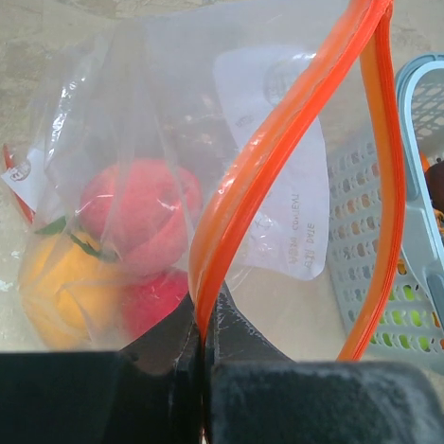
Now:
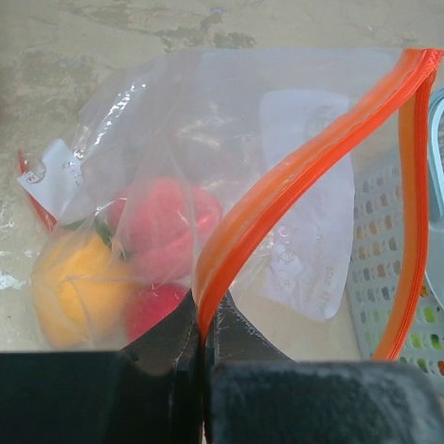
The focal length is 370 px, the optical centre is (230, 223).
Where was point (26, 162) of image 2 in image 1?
[11, 157]
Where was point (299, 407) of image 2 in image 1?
on the gripper
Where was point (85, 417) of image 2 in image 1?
on the gripper
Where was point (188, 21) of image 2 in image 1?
[180, 10]
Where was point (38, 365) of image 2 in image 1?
on the gripper
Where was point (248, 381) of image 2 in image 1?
on the gripper
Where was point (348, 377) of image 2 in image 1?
on the gripper
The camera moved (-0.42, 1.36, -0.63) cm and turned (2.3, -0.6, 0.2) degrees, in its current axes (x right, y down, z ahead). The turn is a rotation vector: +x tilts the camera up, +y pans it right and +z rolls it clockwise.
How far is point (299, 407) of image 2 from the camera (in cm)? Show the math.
In image 1: it moves with the camera, so can't triangulate
Depth ≈ 3.0 cm
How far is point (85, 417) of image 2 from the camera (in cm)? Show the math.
In image 1: it moves with the camera, so can't triangulate
Depth ≈ 2.9 cm
